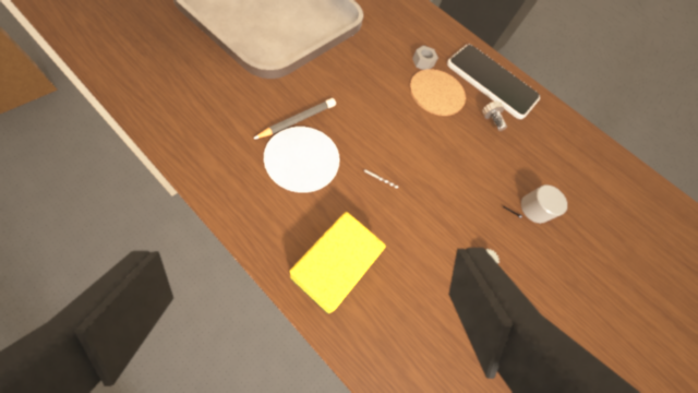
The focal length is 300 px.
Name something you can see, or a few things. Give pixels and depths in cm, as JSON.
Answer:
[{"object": "coaster", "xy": [301, 159], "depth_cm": 37.2}, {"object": "sponge", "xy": [336, 262], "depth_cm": 29.3}, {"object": "nut", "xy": [424, 54], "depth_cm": 48.7}, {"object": "bolt", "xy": [494, 114], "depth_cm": 44.4}, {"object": "cylinder", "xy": [543, 204], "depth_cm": 37.2}, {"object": "pencil", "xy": [297, 118], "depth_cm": 39.0}]

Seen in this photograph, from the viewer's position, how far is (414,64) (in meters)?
0.484

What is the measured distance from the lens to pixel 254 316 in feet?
3.652

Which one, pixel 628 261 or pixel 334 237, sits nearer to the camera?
pixel 334 237

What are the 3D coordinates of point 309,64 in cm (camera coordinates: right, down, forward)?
(-5.9, -19.6, 44.6)

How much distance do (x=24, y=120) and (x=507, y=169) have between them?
184.1 cm

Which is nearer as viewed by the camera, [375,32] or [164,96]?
[164,96]

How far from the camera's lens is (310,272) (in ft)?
0.934

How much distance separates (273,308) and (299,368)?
22.9 centimetres

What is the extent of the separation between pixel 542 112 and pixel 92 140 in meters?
1.636

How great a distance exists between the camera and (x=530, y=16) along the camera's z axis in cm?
226.5

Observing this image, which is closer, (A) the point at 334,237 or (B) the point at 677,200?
(A) the point at 334,237

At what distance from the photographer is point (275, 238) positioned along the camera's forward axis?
330 millimetres

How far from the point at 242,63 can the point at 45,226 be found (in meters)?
1.250

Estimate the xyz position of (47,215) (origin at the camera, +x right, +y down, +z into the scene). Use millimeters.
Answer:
(-1146, 73, 1136)

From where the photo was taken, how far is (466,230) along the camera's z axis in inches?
14.73

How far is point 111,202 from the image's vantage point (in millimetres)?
1195

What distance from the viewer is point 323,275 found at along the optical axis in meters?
0.285
